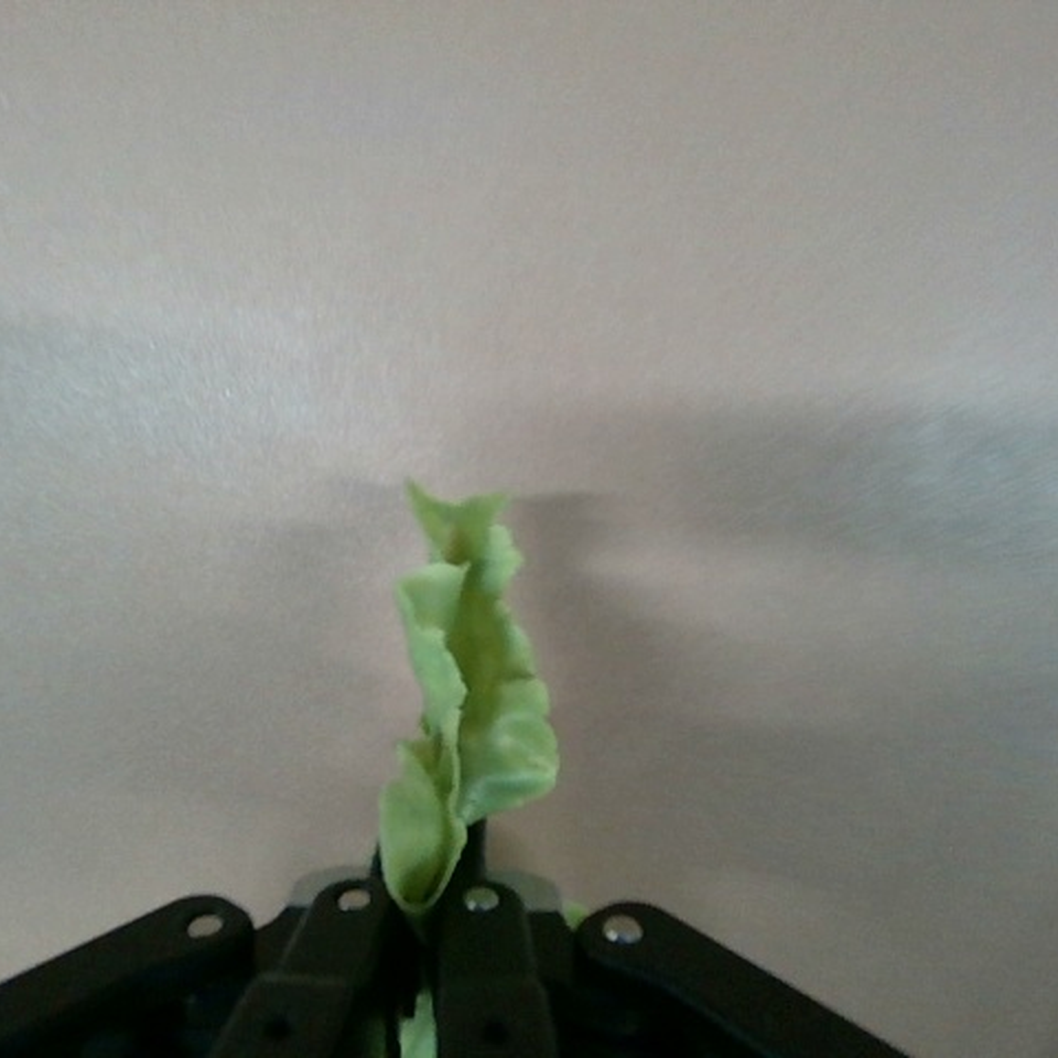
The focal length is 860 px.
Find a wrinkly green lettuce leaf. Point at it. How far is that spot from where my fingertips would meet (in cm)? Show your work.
Where the fingertips would meet: pixel (438, 861), depth ~ 16.4 cm
Wrinkly green lettuce leaf: pixel (481, 759), depth ~ 13.2 cm
Ahead = object depth - fingertip depth = 13.2 - 16.4 = -3.2 cm
Right of the fingertips ~ 0.9 cm
Down from the fingertips ~ -2.8 cm
Total distance = sqrt(ahead**2 + right**2 + down**2) = sqrt((-3.2)**2 + 0.9**2 + (-2.8)**2) = 4.3 cm
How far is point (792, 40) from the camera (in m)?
0.18
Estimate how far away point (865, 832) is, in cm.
20.4
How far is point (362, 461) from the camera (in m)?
0.20
